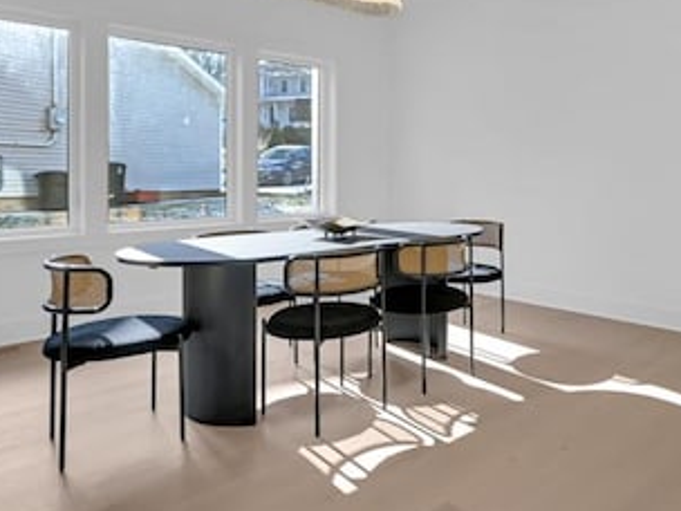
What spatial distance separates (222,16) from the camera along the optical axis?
205 inches

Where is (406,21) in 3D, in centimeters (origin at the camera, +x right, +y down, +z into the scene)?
(69, -246, 603)

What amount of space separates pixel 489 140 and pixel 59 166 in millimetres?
3425

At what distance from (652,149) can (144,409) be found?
3.75 metres

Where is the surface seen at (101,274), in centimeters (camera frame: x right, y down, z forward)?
(-97, 5, 292)

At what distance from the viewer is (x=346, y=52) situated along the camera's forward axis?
5.96m

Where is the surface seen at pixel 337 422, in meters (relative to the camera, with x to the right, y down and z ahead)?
(0.02, 0.79, 3.12)

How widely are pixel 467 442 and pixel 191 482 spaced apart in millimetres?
1125

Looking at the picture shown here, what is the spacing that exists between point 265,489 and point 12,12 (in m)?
3.70

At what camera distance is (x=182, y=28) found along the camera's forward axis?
5.05m

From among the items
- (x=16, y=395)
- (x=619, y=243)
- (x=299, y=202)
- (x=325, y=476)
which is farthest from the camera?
(x=299, y=202)

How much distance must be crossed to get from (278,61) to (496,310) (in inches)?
119

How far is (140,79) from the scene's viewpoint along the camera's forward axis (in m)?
5.04

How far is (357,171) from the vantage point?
6.23 meters

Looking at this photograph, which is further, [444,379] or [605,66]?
[605,66]

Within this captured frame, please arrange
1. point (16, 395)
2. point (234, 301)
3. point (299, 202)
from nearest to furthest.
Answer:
point (234, 301) → point (16, 395) → point (299, 202)

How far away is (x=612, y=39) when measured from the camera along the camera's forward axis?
4.33 m

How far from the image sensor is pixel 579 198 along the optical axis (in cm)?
476

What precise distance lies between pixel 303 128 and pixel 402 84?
1168 mm

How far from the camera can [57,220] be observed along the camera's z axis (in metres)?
4.91

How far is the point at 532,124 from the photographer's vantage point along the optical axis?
5.04 metres

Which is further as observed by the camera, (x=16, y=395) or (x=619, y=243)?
(x=619, y=243)

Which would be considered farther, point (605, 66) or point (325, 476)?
point (605, 66)
